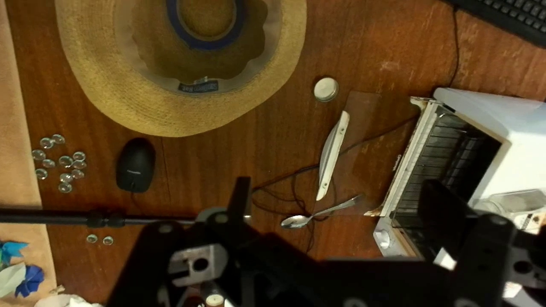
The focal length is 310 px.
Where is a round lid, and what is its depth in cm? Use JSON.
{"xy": [326, 89], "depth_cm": 55.2}
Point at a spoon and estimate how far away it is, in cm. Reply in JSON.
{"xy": [296, 221], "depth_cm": 69.6}
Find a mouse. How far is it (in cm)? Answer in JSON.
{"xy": [136, 164], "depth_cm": 54.1}
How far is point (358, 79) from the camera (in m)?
0.55
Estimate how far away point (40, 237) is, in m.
0.61
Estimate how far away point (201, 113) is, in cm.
42.8
